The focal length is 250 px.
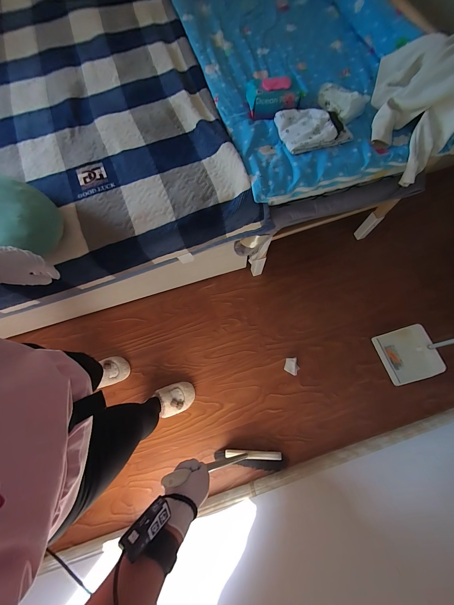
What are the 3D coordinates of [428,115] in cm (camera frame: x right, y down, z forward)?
(63.9, -59.2, 79.0)

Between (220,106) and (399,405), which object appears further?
(399,405)

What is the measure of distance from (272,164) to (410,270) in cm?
108.4

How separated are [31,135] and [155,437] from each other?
4.396 feet

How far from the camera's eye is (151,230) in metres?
0.800

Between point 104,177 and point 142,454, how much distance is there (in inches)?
45.36

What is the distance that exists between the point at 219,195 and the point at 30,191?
1.816 feet

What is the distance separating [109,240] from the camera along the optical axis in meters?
0.783

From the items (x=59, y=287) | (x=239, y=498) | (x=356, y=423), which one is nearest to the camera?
(x=59, y=287)

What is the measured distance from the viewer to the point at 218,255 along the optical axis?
4.068 feet

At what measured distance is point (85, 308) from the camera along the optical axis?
129.3 centimetres

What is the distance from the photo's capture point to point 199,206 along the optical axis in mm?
805

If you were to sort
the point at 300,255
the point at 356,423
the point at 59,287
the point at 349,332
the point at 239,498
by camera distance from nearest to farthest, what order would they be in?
the point at 59,287
the point at 239,498
the point at 356,423
the point at 349,332
the point at 300,255

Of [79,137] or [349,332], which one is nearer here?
[79,137]

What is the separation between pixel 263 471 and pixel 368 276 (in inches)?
43.99

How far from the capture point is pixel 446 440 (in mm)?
967

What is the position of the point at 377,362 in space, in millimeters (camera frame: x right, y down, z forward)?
(750, 298, 1242)

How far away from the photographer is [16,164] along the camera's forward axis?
871 millimetres

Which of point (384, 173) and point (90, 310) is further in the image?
point (90, 310)

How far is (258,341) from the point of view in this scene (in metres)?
1.282

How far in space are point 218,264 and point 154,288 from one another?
0.371 metres

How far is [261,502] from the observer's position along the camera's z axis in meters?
0.945

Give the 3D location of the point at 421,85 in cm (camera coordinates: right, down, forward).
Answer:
(62.1, -69.0, 79.5)
